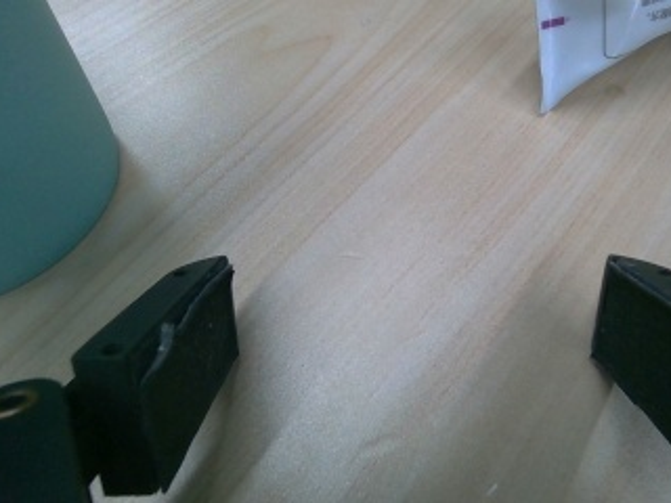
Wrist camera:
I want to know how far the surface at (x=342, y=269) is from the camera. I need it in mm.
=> 110
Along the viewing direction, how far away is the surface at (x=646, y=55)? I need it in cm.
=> 14.3
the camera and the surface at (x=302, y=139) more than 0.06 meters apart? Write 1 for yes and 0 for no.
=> 1
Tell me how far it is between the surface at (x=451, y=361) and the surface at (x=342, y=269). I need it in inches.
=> 1.3
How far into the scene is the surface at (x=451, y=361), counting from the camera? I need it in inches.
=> 3.8
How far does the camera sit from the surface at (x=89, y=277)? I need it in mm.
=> 113
